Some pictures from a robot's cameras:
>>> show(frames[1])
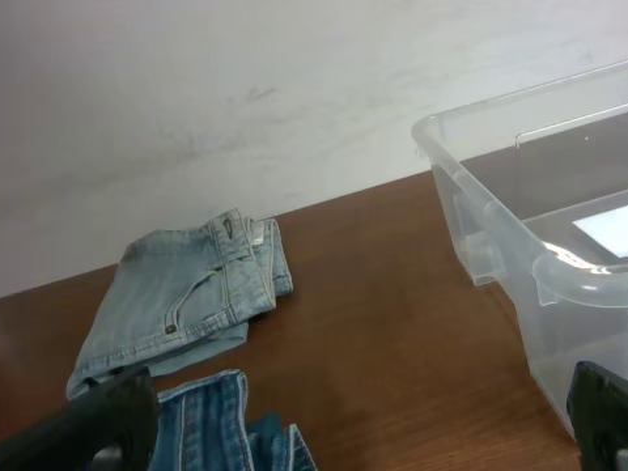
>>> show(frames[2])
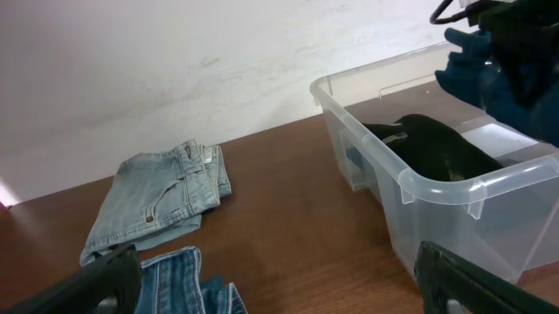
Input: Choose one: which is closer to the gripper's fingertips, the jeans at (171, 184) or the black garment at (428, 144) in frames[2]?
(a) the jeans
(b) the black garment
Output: (b) the black garment
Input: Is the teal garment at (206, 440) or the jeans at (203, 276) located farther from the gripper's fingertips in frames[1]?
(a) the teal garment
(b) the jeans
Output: (b) the jeans
